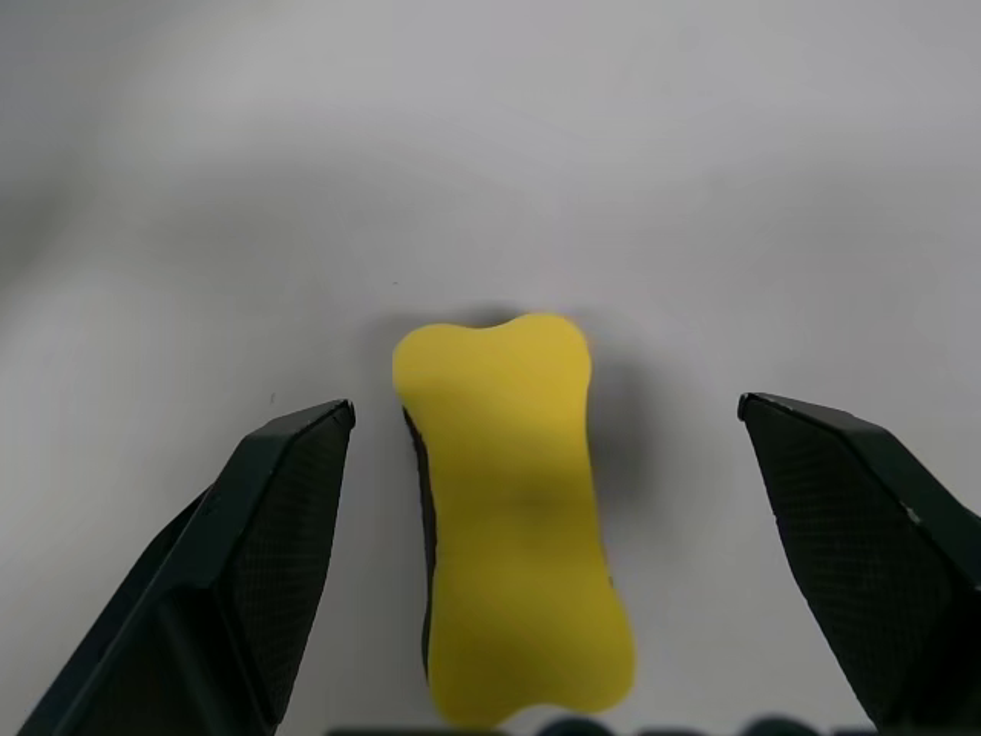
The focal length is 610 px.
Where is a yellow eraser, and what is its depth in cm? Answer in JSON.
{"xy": [529, 627], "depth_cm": 9.9}
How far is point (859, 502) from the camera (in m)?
0.072
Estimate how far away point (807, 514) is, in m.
0.084
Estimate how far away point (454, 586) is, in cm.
10.1
